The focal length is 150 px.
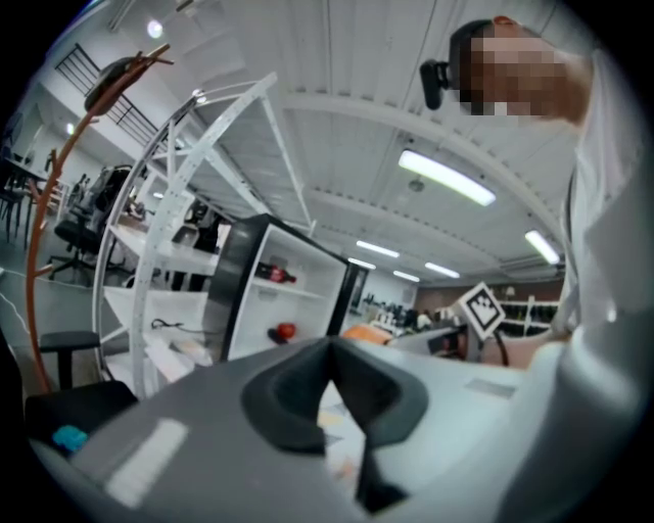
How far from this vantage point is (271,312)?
63.2 centimetres

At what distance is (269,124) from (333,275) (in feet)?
2.875

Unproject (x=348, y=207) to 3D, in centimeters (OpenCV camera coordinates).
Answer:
(40.6, -107.2, 295.3)

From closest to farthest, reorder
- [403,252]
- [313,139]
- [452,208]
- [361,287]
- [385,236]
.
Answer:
[313,139] < [452,208] < [385,236] < [403,252] < [361,287]

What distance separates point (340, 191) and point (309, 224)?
3.927 feet

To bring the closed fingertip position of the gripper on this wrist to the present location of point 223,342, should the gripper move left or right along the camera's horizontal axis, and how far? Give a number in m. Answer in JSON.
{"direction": "left", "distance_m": 0.269}

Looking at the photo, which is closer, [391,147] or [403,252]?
[391,147]

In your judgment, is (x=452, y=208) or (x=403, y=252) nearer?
(x=452, y=208)

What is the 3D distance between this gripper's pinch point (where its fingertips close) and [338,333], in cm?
55.1

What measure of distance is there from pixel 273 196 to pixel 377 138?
1402mm

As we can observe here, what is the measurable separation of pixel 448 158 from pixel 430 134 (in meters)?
0.535

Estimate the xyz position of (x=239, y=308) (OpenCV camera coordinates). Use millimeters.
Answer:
(-217, 116, 338)

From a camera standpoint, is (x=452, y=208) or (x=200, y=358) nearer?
(x=200, y=358)

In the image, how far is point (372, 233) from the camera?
411.2 centimetres

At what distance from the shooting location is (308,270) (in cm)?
75.2

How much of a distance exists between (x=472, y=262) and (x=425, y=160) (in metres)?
3.963

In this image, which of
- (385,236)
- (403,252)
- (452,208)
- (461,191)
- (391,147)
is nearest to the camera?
(461,191)

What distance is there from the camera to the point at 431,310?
5.121 meters

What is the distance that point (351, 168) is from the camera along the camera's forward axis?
2.125 m

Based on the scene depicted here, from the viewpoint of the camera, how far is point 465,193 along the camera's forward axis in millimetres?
1316

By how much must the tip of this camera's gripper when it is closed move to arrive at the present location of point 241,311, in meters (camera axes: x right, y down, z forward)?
(-0.223, 0.070, 0.233)

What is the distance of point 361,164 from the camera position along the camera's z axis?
2.002m

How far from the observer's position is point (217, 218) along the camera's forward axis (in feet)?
4.819

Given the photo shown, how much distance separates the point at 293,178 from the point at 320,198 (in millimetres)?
1882

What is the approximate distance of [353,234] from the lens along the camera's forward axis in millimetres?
4596

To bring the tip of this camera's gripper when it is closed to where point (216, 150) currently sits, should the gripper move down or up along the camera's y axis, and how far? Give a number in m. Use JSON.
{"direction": "up", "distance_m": 0.927}

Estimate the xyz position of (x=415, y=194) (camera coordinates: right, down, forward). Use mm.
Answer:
(1408, -1090, 2192)
